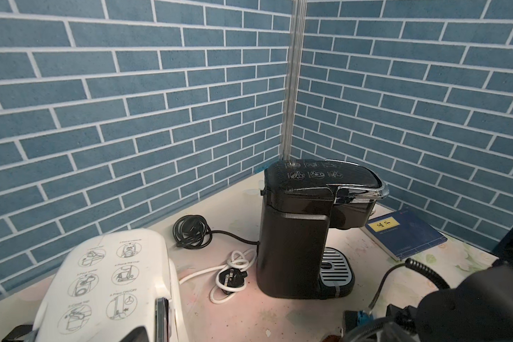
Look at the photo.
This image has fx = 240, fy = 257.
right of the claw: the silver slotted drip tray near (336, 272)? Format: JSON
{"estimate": true}
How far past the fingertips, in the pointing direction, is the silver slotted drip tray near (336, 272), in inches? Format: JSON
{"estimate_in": 12.2}
